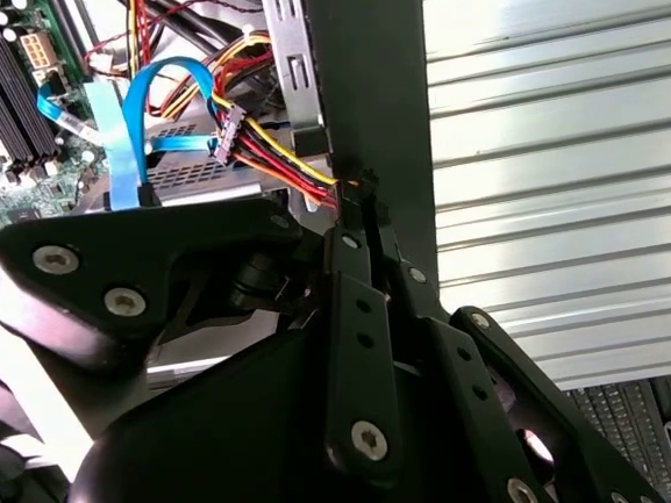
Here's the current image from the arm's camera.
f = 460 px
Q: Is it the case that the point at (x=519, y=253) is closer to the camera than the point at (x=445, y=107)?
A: no
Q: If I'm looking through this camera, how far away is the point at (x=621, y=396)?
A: 618 millimeters
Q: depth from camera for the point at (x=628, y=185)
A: 380 millimeters
